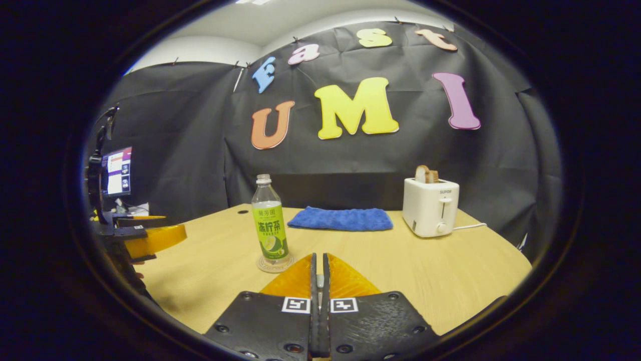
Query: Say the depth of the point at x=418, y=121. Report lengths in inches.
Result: approx. 19.6 in
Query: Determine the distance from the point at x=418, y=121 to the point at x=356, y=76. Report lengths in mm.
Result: approx. 395 mm
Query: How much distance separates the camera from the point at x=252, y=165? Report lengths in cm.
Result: approx. 88.8 cm
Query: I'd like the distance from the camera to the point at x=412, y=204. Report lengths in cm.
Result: approx. 43.1 cm
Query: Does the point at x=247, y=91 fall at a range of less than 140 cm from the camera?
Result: yes
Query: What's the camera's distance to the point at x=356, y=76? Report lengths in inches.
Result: approx. 23.5 in
